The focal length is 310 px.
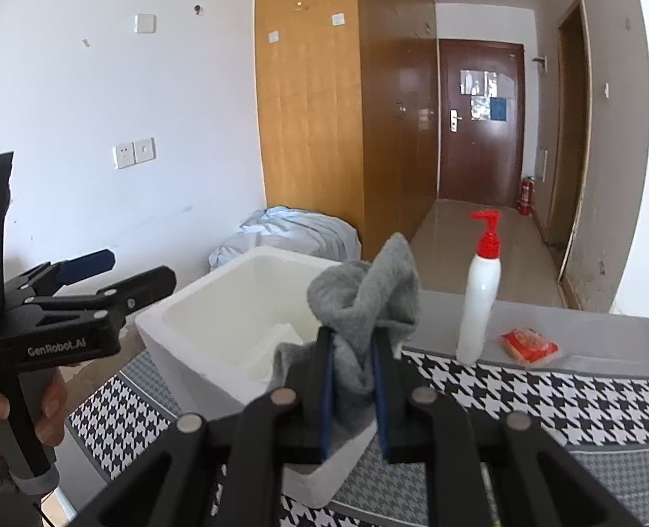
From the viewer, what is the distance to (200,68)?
109.2 cm

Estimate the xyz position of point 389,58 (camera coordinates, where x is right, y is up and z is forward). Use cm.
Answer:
(34.9, 117.6, 147.1)

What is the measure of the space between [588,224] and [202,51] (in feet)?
7.294

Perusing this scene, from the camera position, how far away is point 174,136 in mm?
1092

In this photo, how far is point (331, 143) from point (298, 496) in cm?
140.7

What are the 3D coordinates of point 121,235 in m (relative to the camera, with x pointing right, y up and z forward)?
(-0.761, 0.097, 0.977)

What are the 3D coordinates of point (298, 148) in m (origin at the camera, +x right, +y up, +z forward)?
(-0.135, 0.574, 1.478)

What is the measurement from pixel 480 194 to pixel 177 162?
3.395 metres

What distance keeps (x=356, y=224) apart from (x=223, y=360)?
1274 mm

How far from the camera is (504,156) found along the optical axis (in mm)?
3050

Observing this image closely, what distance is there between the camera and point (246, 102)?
1.394 metres

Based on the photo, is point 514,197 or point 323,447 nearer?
point 323,447

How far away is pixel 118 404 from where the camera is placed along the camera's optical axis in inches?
12.95

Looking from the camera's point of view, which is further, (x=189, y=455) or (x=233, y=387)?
(x=233, y=387)

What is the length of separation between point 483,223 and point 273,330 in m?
3.023

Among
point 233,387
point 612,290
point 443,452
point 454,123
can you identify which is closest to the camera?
point 443,452

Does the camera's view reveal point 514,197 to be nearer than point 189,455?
No

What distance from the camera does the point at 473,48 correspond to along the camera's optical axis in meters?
2.632

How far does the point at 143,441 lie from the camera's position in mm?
281

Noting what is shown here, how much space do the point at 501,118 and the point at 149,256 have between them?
363.3 centimetres

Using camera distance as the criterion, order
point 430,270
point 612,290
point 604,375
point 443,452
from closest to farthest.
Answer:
point 443,452 < point 604,375 < point 612,290 < point 430,270

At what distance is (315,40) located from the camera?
3.865 feet

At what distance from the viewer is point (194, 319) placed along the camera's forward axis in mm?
271
